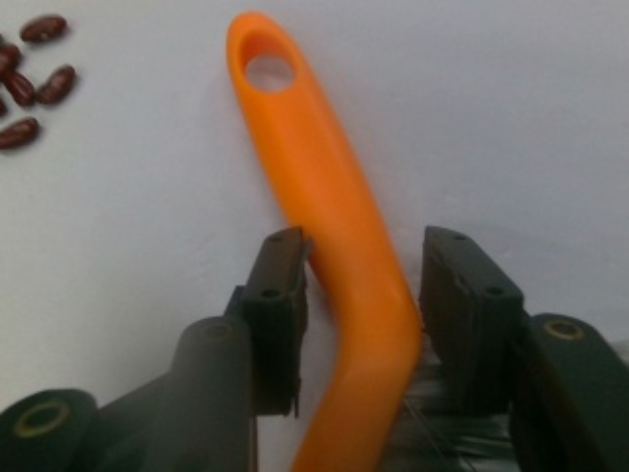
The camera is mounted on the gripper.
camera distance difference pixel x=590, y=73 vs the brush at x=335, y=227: 4 centimeters
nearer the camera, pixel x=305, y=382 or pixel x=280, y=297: pixel x=280, y=297
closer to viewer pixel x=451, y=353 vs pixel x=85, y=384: pixel x=451, y=353
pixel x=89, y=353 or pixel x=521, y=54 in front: pixel x=89, y=353
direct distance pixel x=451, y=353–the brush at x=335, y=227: 3 centimeters
